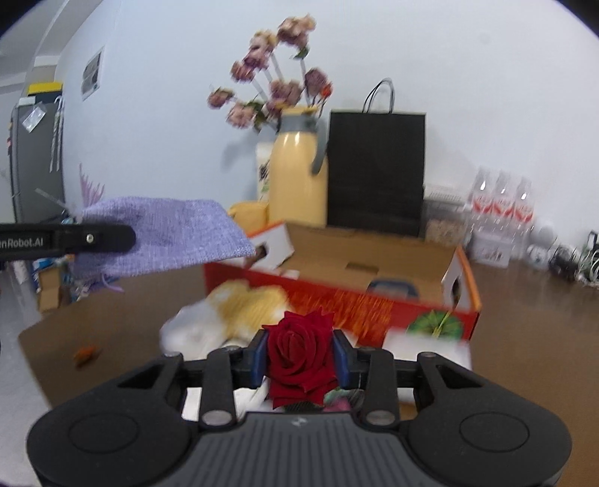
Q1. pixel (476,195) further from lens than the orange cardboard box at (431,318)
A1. Yes

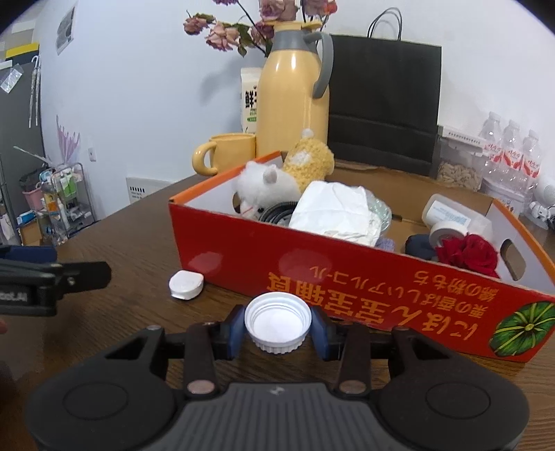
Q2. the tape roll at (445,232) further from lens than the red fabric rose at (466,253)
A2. Yes

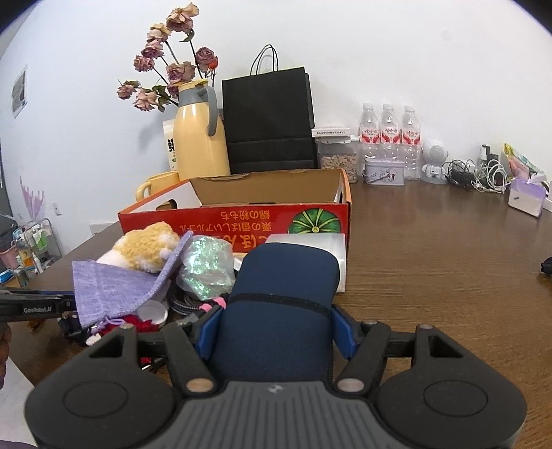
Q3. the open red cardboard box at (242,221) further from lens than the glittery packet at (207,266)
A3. Yes

